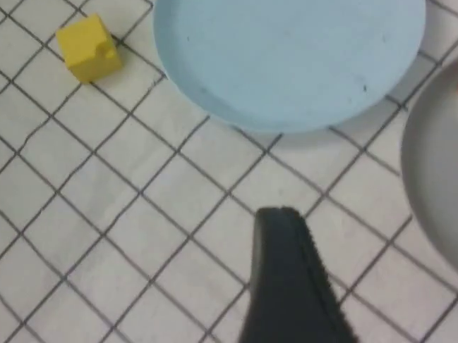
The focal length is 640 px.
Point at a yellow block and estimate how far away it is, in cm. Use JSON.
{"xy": [86, 41], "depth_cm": 46.7}
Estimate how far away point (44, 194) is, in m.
0.468
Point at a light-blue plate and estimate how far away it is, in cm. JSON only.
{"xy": [290, 3], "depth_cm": 47.3}
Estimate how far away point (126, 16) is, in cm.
50.6
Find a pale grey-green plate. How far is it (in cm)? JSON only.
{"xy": [450, 172], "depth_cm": 40.3}
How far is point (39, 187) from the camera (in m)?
0.470
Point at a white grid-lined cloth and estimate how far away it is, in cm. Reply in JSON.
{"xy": [58, 196], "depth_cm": 46.4}
